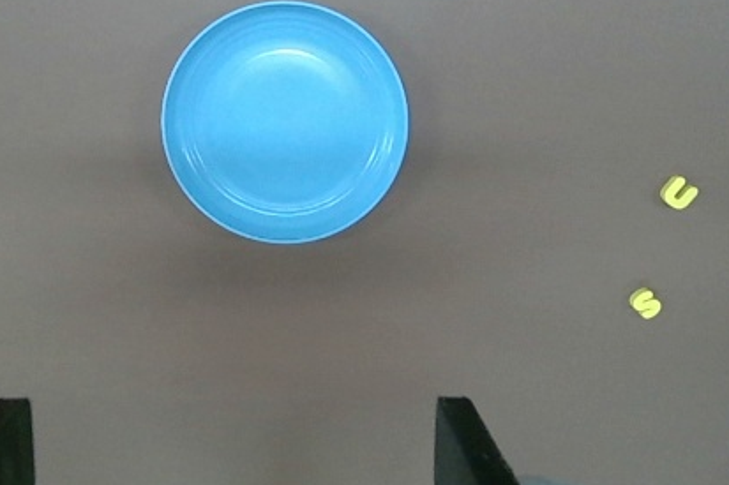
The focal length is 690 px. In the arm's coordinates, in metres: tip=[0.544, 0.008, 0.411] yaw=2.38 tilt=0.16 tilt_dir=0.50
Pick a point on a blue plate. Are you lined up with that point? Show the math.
Blue plate: pixel (283, 120)
Spot straight below the gripper: (290, 110)
Gap right in the image ≈ -0.005 m
Gap up in the image ≈ -0.008 m
Image right, in the arm's axes = (cos(yaw), sin(yaw)) = (cos(2.38), sin(2.38)) = (-0.724, 0.690)
Image up, in the arm's axes = (-sin(yaw), cos(yaw)) = (-0.690, -0.724)
Move = gap right × image right + gap up × image up = -0.005 × (-0.724, 0.690) + (-0.008) × (-0.690, -0.724) = (0.009, 0.002) m
Goal = tip + move = (0.544, 0.008) + (0.009, 0.002) = (0.553, 0.010) m
Length of the move = √(0.009² + 0.002²) = 0.009 m
Lined up (within 0.02 m)? 0.009 < 0.02, so yes
